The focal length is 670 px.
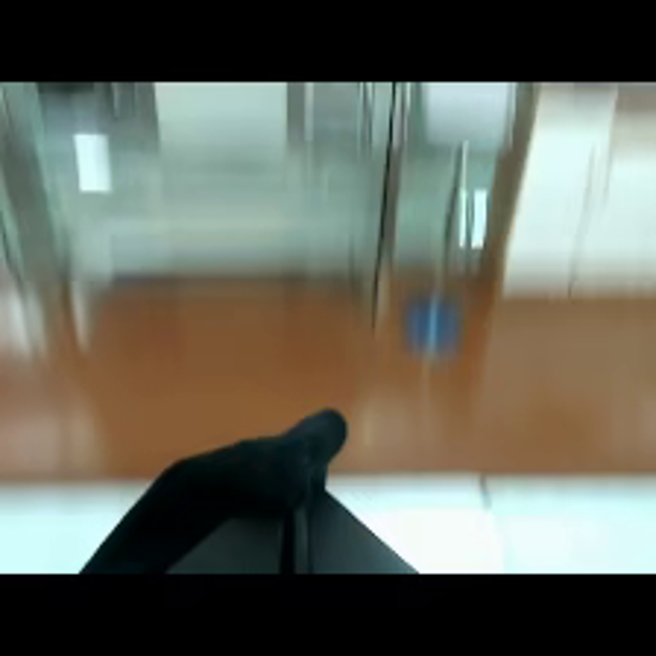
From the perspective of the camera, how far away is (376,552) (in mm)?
145

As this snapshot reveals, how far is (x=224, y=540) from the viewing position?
0.148 metres

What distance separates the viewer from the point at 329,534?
0.154 meters

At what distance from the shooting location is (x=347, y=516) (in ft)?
0.523
